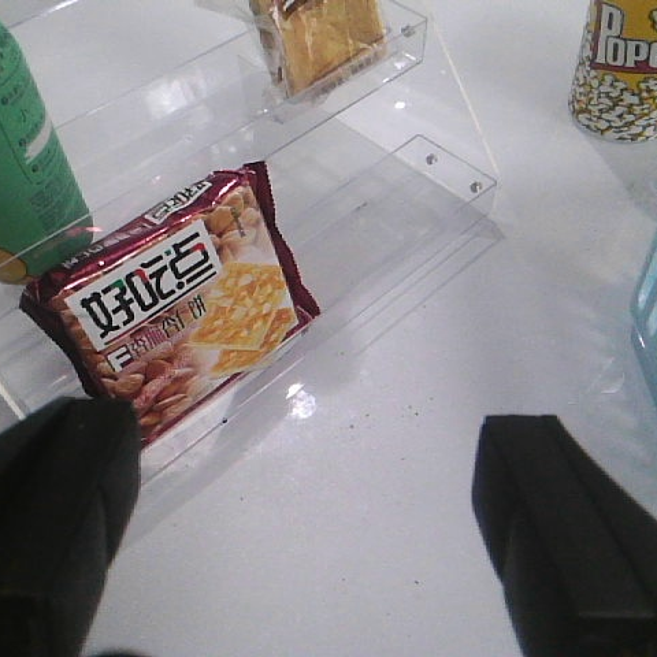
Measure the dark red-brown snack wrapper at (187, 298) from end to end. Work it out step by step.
Actual size ~ 13.5 cm
Edge pixels: (77, 371), (281, 237)
Apparent size = sqrt((281 - 77)**2 + (371 - 237)**2) = 244 px
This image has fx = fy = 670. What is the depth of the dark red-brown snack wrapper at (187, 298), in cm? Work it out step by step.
Distance from the camera = focal length * actual size / apparent size = 670 * 13.5 / 244 = 37.1 cm
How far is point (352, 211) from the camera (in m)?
0.523
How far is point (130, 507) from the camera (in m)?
0.108
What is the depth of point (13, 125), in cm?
29.3
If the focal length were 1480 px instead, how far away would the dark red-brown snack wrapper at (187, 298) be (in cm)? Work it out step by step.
Distance from the camera = focal length * actual size / apparent size = 1480 * 13.5 / 244 = 81.9 cm
